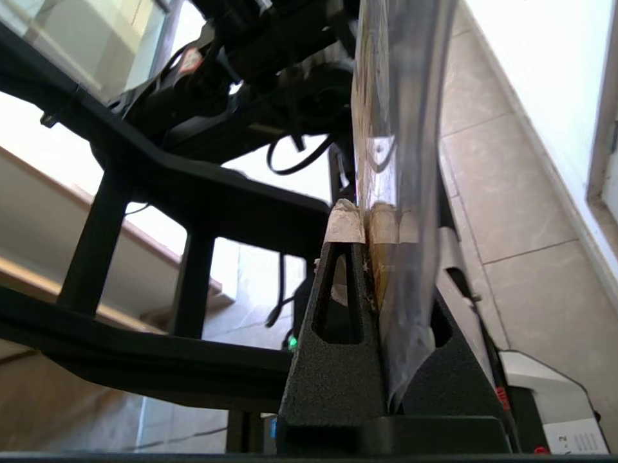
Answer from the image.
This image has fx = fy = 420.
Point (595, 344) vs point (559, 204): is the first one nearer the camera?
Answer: yes
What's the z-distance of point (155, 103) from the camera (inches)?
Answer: approximately 19.4 inches
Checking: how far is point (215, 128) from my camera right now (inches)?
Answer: approximately 19.6 inches
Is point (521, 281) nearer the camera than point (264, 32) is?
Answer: no
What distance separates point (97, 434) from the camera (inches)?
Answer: approximately 68.3 inches
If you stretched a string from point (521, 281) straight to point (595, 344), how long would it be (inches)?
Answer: approximately 11.1 inches
